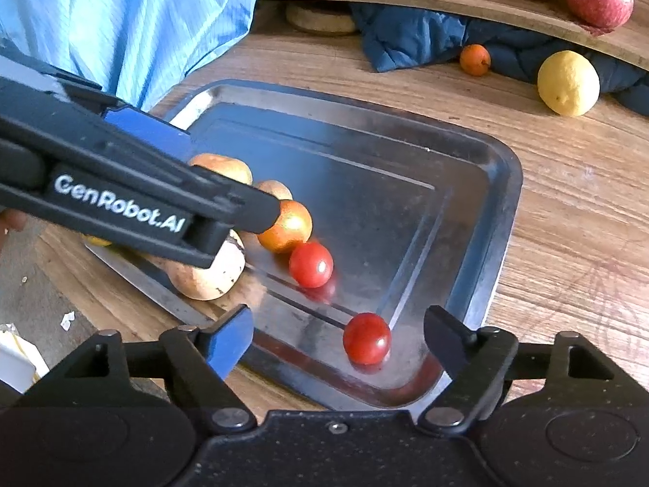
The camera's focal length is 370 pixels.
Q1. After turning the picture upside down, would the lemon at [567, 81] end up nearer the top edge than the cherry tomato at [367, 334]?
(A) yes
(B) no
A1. (B) no

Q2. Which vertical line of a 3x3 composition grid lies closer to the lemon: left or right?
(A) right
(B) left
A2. (A) right

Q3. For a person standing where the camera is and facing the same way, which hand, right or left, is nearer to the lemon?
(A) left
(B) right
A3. (B) right

